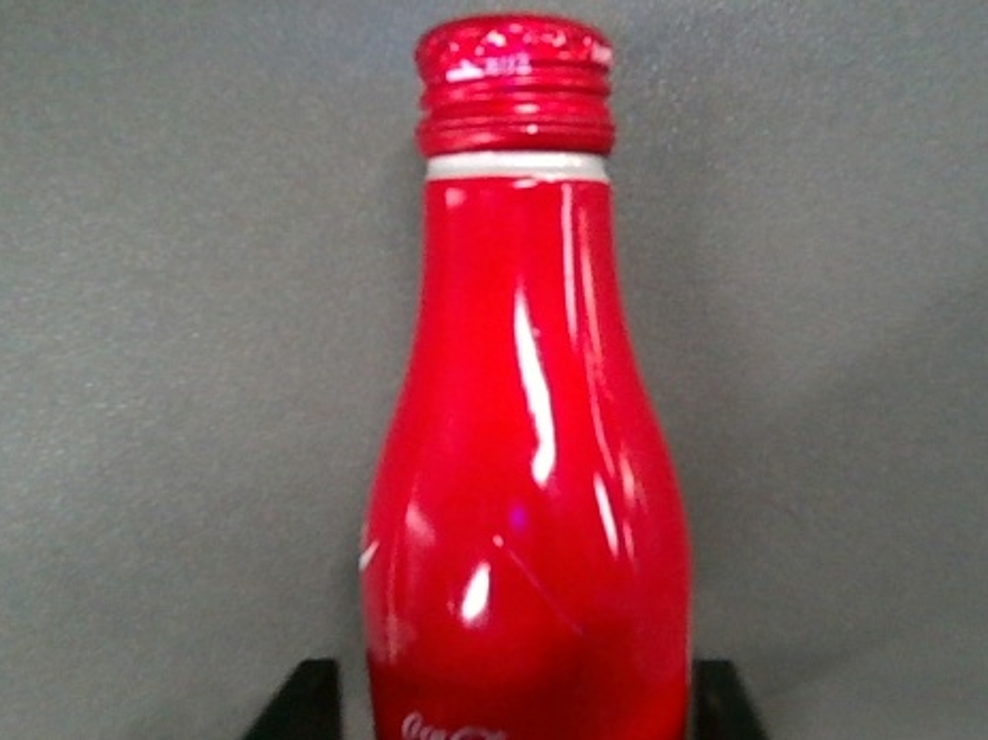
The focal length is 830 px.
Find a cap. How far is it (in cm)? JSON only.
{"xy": [513, 58], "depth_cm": 11.2}
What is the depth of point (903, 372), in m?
0.153
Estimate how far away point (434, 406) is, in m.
0.118
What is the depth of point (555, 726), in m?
0.116
